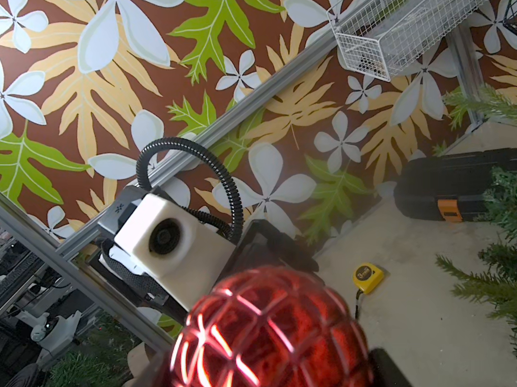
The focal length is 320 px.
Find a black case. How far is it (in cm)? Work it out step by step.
Position in the image: (453, 179)
Opposite edges: (460, 154), (468, 220)
Apparent size = √((468 - 460)² + (220 - 154)²) = 66 px
Real size ≈ 14.2 cm
Distance = focal length · real size / apparent size = 320 · 14.2 / 66 = 68.8 cm
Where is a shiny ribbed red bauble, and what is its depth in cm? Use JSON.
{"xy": [270, 367], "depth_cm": 6.8}
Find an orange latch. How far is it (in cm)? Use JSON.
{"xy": [449, 211], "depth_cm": 66.5}
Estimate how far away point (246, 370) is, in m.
0.068
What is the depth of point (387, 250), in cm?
73.3
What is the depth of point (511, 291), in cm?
25.0
